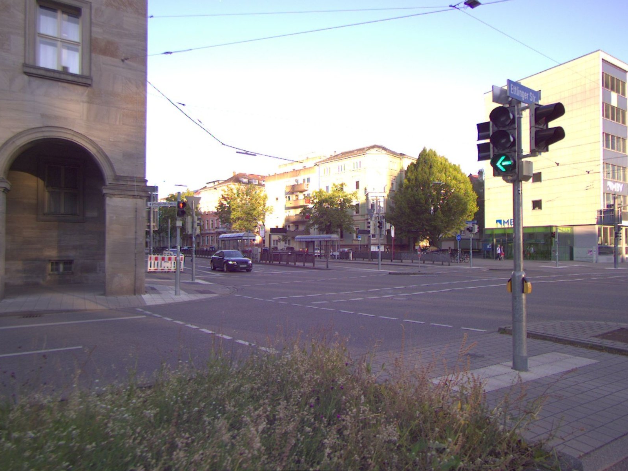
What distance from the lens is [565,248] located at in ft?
153

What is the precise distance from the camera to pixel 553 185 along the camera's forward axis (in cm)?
4776

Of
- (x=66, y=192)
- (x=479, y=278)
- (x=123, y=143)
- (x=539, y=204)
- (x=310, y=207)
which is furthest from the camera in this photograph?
(x=310, y=207)

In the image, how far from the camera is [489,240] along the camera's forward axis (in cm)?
4970

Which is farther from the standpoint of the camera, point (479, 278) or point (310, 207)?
point (310, 207)

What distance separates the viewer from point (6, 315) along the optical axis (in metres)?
9.14

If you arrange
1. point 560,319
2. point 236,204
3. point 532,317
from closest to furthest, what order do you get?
point 560,319
point 532,317
point 236,204

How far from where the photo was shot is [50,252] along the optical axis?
14346mm

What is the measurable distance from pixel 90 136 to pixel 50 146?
3.71 m

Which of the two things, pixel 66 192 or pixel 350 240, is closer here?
pixel 66 192

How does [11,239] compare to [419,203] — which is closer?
[11,239]

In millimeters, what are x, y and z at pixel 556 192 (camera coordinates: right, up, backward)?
(29129, 4957, -47526)

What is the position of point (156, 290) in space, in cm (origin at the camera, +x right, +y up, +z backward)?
(-554, -185, -1338)

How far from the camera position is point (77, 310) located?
9909 millimetres

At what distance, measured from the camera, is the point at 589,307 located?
9716 millimetres

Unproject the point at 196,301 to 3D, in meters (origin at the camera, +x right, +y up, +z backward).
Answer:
(-3.58, -1.94, -11.69)

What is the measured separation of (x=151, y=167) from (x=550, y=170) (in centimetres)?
4936

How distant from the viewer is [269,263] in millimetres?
31908

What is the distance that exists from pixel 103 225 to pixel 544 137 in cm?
1224

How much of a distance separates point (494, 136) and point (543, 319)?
4.33 m

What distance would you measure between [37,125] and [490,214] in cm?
5447

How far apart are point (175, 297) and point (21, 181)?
752cm

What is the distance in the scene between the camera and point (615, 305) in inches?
399
